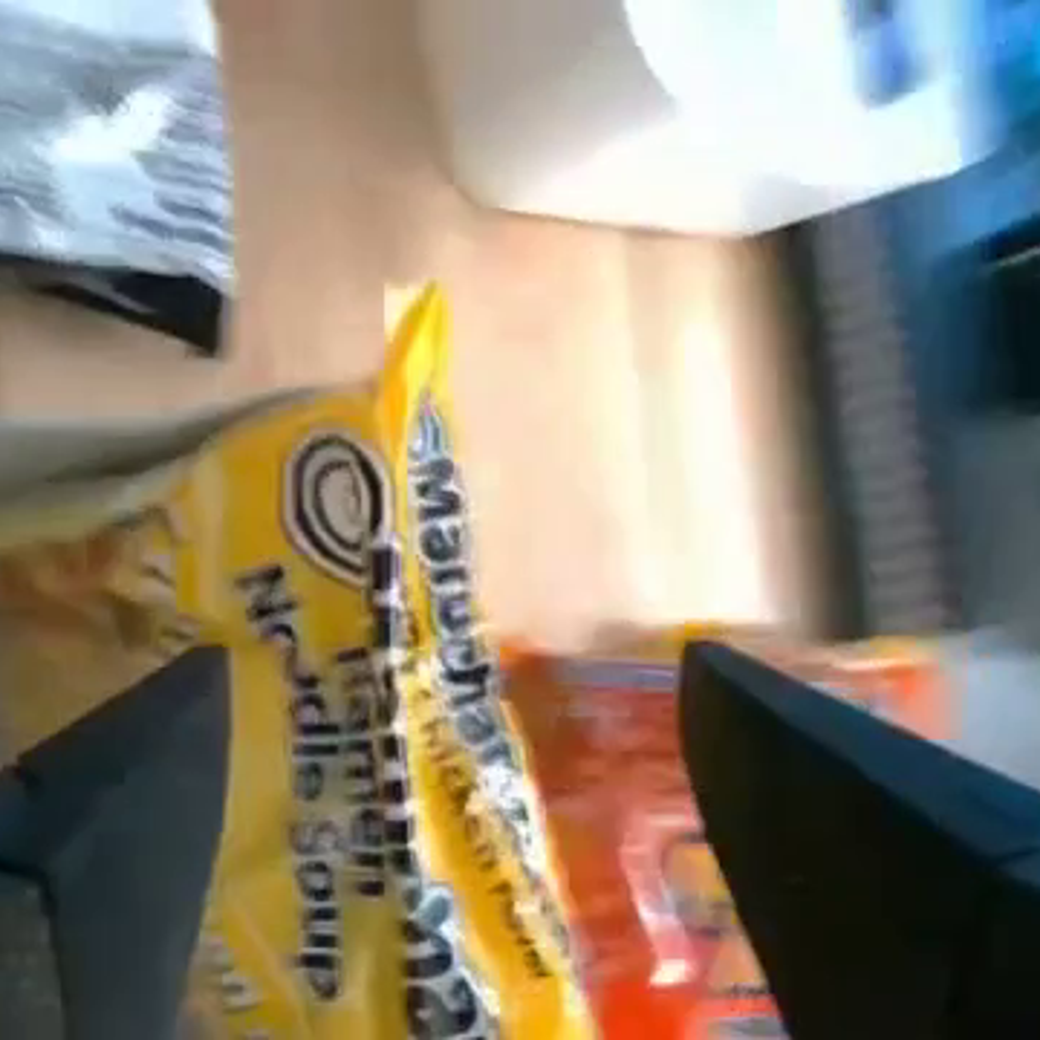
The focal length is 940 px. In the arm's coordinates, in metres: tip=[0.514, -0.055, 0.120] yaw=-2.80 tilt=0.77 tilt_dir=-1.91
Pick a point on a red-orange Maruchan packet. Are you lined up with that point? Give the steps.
Red-orange Maruchan packet: pixel (671, 977)
Spot straight below the gripper: (315, 689)
Offset right in the picture ≈ 0.127 m
Offset up in the picture ≈ -0.069 m
Picture right, in the arm's axes = (cos(yaw), sin(yaw)) = (cos(-2.80), sin(-2.80)) = (-0.942, -0.335)
Picture up, in the arm's axes = (-sin(yaw), cos(yaw)) = (0.335, -0.942)
Move = offset right × picture right + offset up × picture up = 0.127 × (-0.942, -0.335) + (-0.069) × (0.335, -0.942) = (-0.143, 0.022) m
New position = tip + move = (0.514, -0.055) + (-0.143, 0.022) = (0.371, -0.033) m
Distance to move = √((-0.143)² + 0.022²) = 0.145 m
Lined up (within 0.02 m)? 0.145 ≥ 0.02, so no
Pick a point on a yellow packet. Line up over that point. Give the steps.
Yellow packet: pixel (281, 550)
Spot straight below the gripper: (315, 689)
Offset right in the picture ≈ -0.005 m
Offset up in the picture ≈ 0.022 m
Picture right, in the arm's axes = (cos(yaw), sin(yaw)) = (cos(-2.80), sin(-2.80)) = (-0.942, -0.335)
Picture up, in the arm's axes = (-sin(yaw), cos(yaw)) = (0.335, -0.942)
Move = offset right × picture right + offset up × picture up = -0.005 × (-0.942, -0.335) + 0.022 × (0.335, -0.942) = (0.012, -0.019) m
New position = tip + move = (0.514, -0.055) + (0.012, -0.019) = (0.526, -0.074) m
Distance to move = √(0.012² + (-0.019)²) = 0.022 m
Lined up before the move (within 0.02 m)? 0.022 ≥ 0.02, so no
